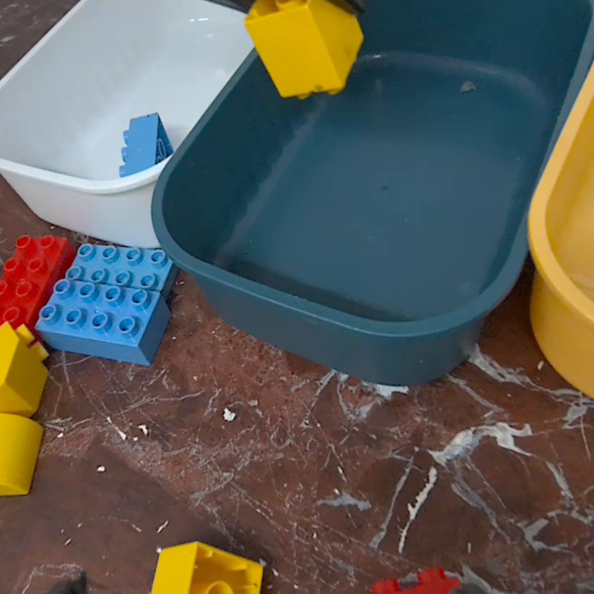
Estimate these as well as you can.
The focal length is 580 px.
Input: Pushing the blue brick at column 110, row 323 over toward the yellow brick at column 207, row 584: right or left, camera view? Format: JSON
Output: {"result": "right"}
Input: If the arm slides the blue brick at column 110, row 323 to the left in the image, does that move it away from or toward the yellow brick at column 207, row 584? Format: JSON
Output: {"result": "away from"}
